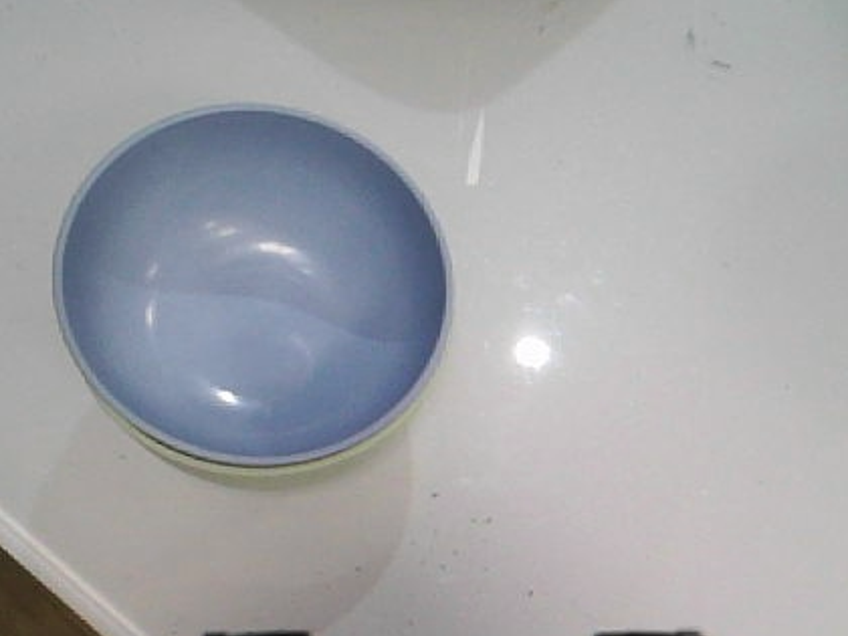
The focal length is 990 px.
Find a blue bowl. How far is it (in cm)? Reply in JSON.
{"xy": [255, 267], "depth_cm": 39.8}
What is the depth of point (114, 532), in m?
0.38
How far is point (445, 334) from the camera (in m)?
0.35
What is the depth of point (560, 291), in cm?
43.9
